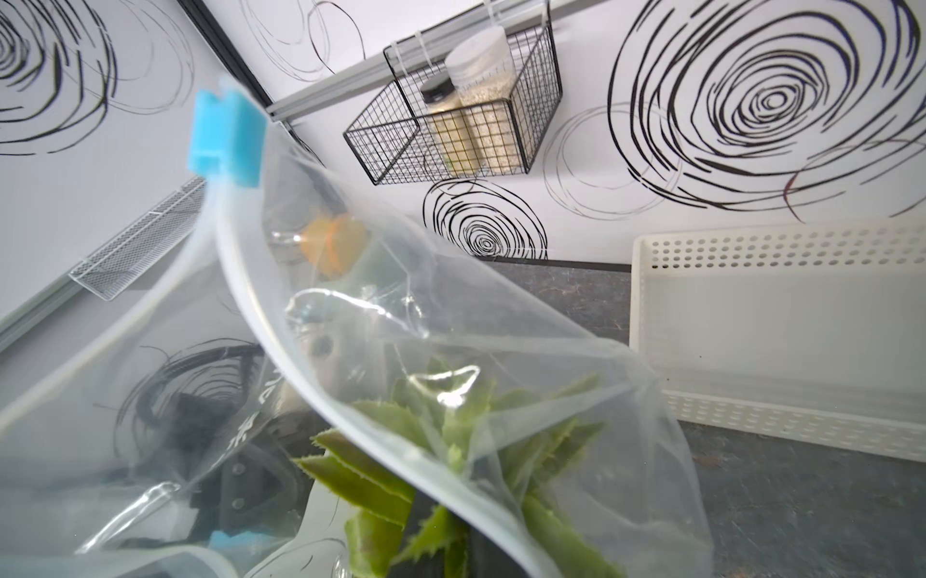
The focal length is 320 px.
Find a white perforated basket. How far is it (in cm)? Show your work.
Position in the image: (779, 318)
Opposite edges: (778, 226), (778, 436)
Span in the image = 436 - 226 = 210 px
True span: about 26.0 cm
Depth = focal length * true span / span in the image = 320 * 26.0 / 210 = 39.6 cm
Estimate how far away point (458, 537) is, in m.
0.07
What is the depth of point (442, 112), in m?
0.36
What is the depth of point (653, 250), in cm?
52.5
